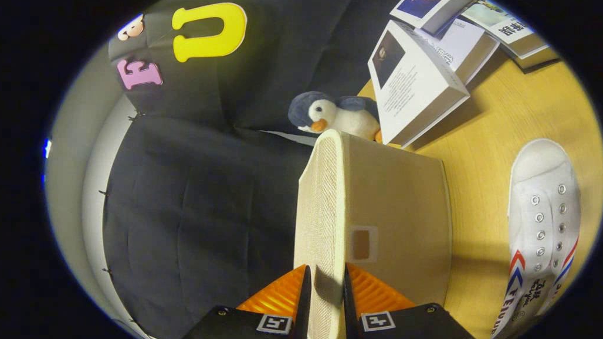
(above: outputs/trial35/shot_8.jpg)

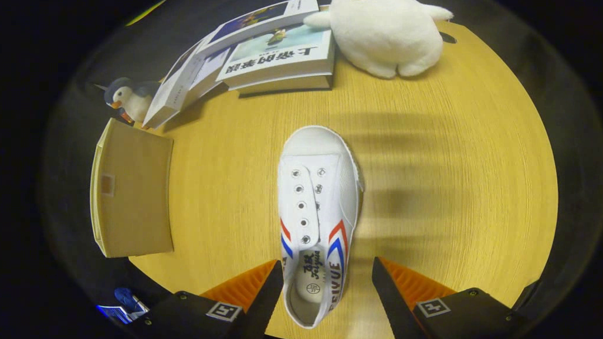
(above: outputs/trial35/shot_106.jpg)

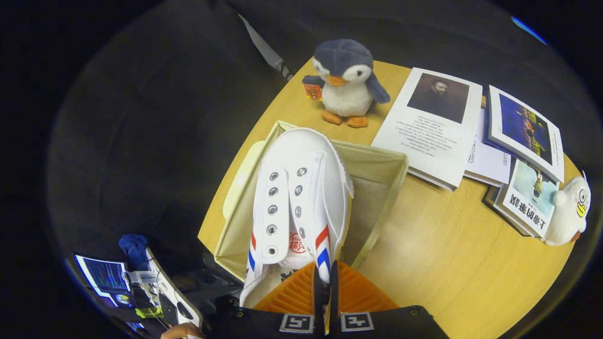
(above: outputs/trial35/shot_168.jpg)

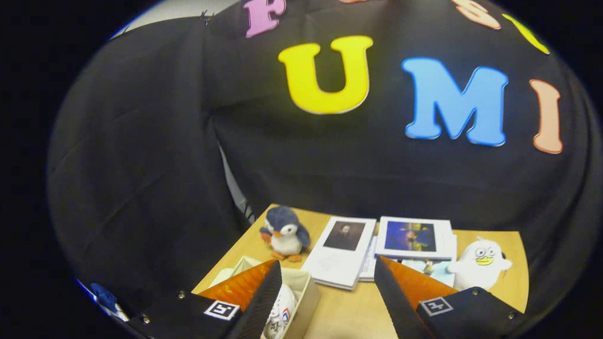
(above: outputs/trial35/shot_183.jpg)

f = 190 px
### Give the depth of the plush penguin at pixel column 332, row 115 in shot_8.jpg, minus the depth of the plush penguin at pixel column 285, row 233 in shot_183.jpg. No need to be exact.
-16 cm

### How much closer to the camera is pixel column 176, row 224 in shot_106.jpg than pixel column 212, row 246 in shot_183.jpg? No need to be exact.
76 cm

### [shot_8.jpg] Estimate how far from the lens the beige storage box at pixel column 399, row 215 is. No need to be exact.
16 cm

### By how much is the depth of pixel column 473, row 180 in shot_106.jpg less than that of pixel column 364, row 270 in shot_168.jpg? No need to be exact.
14 cm

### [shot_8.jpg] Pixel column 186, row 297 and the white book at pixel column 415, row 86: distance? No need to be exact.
122 cm

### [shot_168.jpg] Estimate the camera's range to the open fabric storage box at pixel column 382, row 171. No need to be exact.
27 cm

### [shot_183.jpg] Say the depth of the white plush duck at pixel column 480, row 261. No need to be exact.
26 cm

